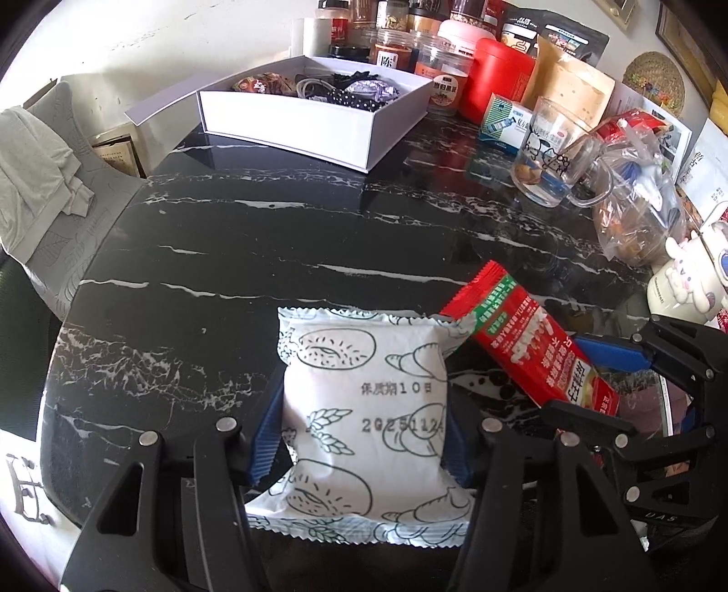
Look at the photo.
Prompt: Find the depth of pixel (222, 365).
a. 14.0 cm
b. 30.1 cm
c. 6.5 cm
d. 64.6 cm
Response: a. 14.0 cm

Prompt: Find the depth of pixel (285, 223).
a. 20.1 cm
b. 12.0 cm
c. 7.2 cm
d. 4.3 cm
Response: a. 20.1 cm

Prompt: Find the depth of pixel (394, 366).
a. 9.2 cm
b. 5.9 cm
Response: a. 9.2 cm

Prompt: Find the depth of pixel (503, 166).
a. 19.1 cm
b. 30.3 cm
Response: b. 30.3 cm

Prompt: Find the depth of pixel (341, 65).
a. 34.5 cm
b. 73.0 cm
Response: a. 34.5 cm

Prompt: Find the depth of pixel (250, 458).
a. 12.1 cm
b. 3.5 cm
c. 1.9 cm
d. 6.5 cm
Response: d. 6.5 cm

